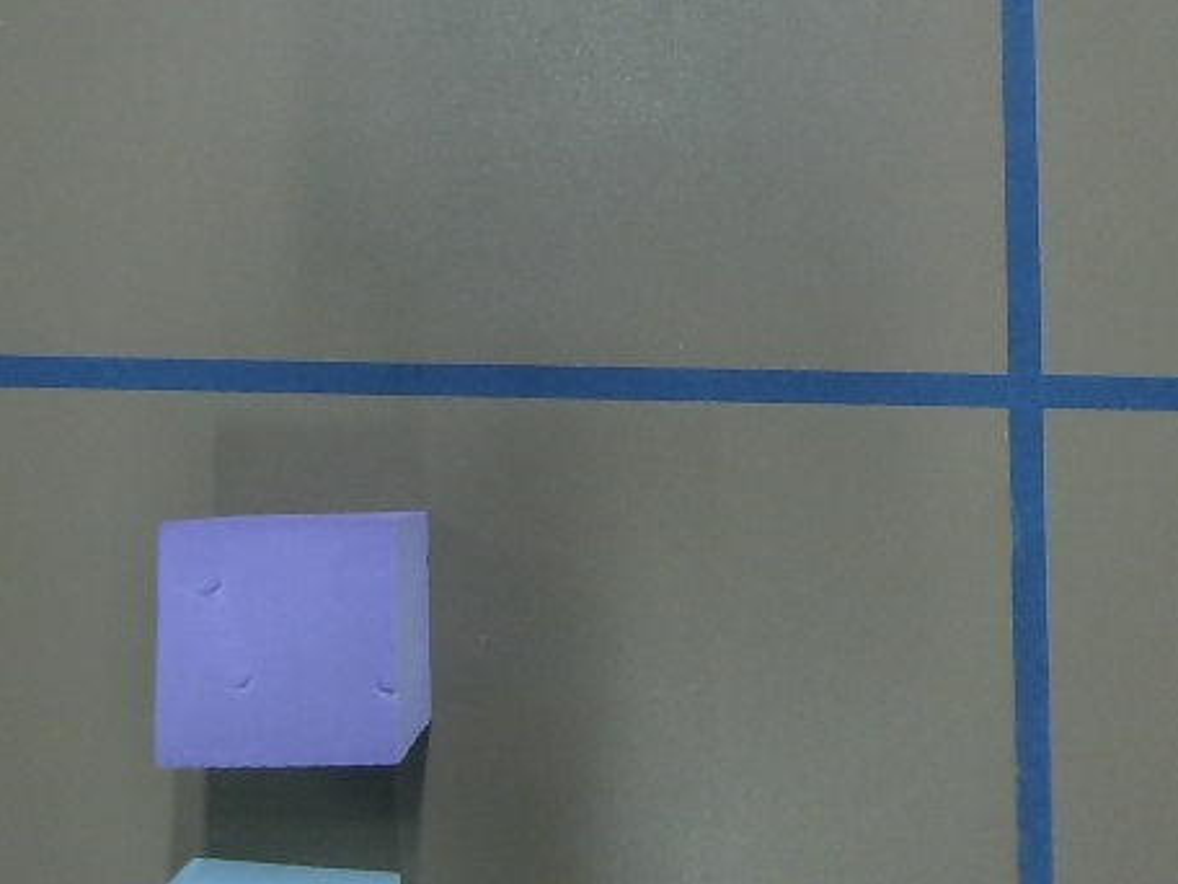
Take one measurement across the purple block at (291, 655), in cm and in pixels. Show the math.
True size ≈ 6.1 cm
Opposite edges: (289, 514), (294, 765)
Size in the image = √((294 - 289)² + (765 - 514)²) = 251 px
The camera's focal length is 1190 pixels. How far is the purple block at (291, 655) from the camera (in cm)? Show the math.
Distance = focal length · true size / size in the image = 1190 · 6.1 / 251 = 28.9 cm
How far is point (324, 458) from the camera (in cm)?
36.4
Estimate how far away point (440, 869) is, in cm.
34.8
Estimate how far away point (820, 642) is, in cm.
35.1
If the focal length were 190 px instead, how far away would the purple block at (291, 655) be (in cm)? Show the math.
Distance = focal length · true size / size in the image = 190 · 6.1 / 251 = 4.6 cm
